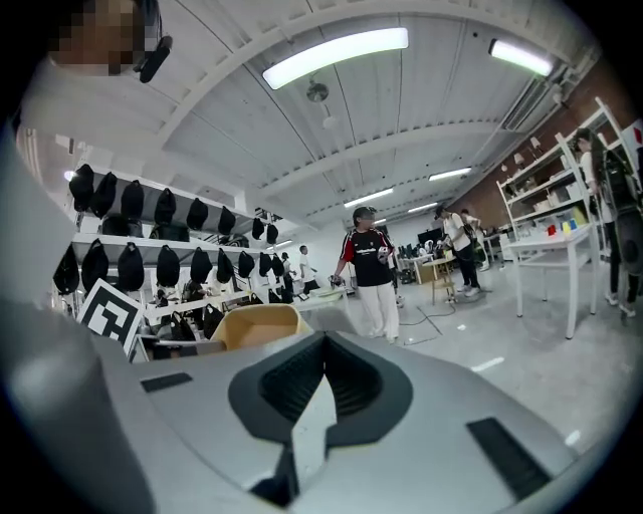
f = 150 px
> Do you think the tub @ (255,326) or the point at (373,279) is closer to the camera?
tub @ (255,326)
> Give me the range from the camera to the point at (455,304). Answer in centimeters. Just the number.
184.1
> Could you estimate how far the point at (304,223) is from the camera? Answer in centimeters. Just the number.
424.1
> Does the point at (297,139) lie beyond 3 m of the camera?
No
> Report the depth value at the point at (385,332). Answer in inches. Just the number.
65.8
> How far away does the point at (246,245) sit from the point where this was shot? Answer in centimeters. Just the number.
171.0
